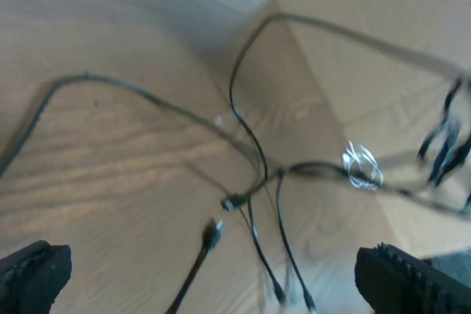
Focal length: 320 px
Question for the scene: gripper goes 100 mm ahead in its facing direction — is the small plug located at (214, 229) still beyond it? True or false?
True

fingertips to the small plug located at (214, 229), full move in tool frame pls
Left 1 mm, down 170 mm and forward 218 mm

